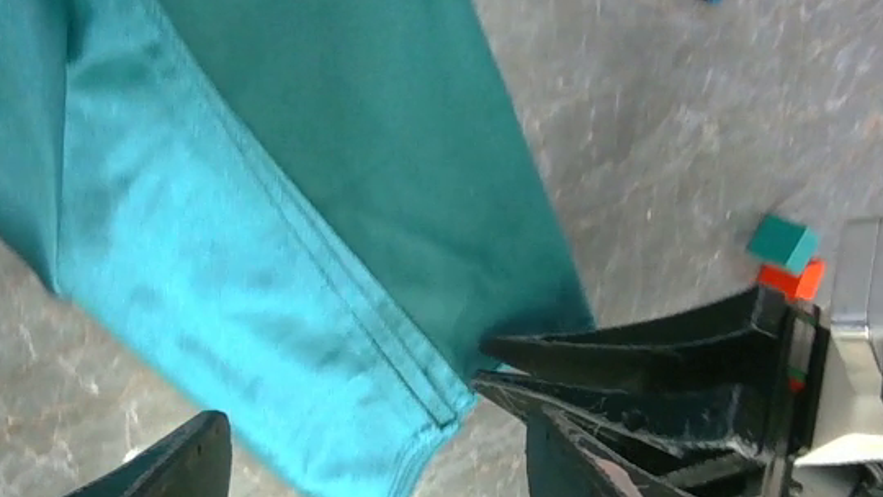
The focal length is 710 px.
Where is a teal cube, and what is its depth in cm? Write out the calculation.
Position in the image: (784, 241)
Edges: (756, 231), (811, 256)
Size in the image = sqrt((811 - 756)^2 + (256 - 231)^2) = 60 px
Physical size: about 3.4 cm
Distance from the camera = focal length * physical size / size in the image = 710 * 3.4 / 60 = 40.2 cm
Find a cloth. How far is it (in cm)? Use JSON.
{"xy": [48, 97], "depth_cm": 17.1}
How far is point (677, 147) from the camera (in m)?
0.347
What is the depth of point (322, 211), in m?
0.247
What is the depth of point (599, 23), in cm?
28.5
